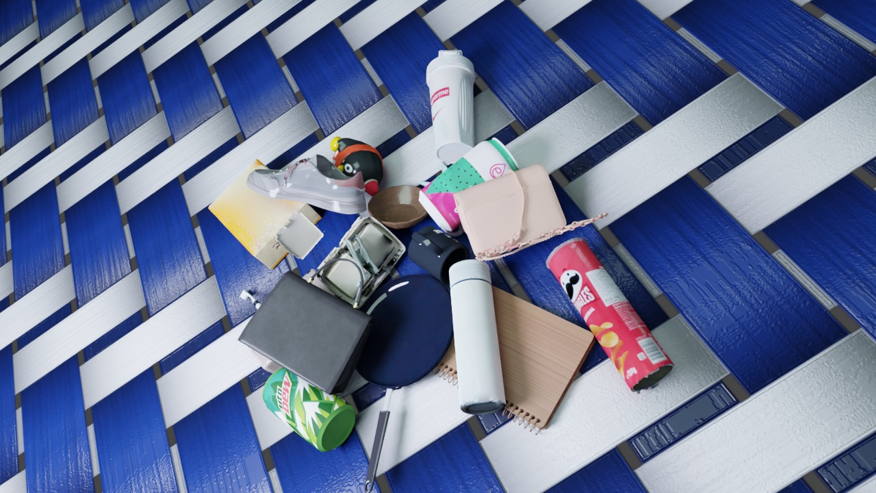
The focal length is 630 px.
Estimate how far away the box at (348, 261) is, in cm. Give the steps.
Edge pixels: (387, 228), (328, 292)
Actual size ≈ 15.5 cm
Size in pixels = √((387 − 328)² + (292 − 228)²) = 87 px
Distance = focal length × actual size / size in pixels = 630 × 15.5 / 87 = 112.2 cm
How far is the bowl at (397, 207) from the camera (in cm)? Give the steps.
Edge pixels: (368, 210), (425, 210)
Actual size ≈ 10.3 cm
Size in pixels = 425 − 368 = 57 px
Distance = focal length × actual size / size in pixels = 630 × 10.3 / 57 = 113.8 cm
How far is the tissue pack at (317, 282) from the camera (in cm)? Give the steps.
Edge pixels: (239, 296), (316, 271)
Actual size ≈ 14.3 cm
Size in pixels = √((316 − 239)² + (296 − 271)²) = 81 px
Distance = focal length × actual size / size in pixels = 630 × 14.3 / 81 = 111.2 cm
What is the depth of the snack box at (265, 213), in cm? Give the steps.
Edge pixels: (233, 181), (307, 255)
Actual size ≈ 20.7 cm
Size in pixels = √((307 − 233)² + (255 − 181)²) = 105 px
Distance = focal length × actual size / size in pixels = 630 × 20.7 / 105 = 124.2 cm
